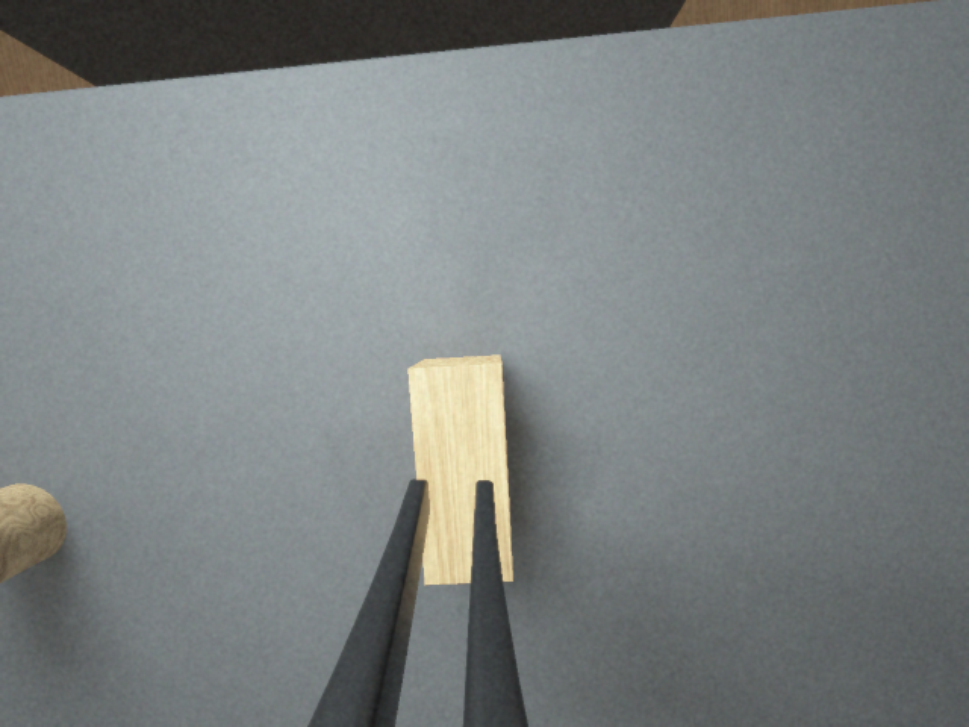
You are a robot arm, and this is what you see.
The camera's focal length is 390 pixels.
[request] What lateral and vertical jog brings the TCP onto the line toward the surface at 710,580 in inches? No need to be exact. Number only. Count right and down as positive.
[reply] +5, +4
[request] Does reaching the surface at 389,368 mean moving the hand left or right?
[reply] left
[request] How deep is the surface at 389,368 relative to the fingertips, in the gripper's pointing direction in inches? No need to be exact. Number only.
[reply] 3
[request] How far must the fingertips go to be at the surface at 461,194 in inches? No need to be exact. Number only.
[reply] 5
